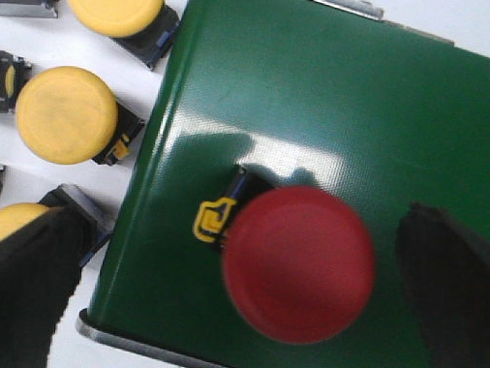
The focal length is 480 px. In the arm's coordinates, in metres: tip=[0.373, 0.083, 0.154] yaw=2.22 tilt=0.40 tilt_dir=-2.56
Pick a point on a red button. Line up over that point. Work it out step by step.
Red button: at (296, 262)
Going straight down, the gripper lands at: (237, 246)
Error right in the picture ≈ 0.017 m
Error up in the picture ≈ -0.004 m
Picture right, in the arm's axes = (cos(yaw), sin(yaw)) = (cos(2.22), sin(2.22)) = (-0.605, 0.797)
Picture up, in the arm's axes = (-sin(yaw), cos(yaw)) = (-0.797, -0.605)
Move = error right × picture right + error up × picture up = 0.017 × (-0.605, 0.797) + (-0.004) × (-0.797, -0.605) = (-0.007, 0.016) m
New position = tip + move = (0.373, 0.083) + (-0.007, 0.016) = (0.366, 0.099) m
Distance to move = √((-0.007)² + 0.016²) = 0.017 m
Lined up before the move (within 0.02 m)? 0.017 < 0.02, so yes
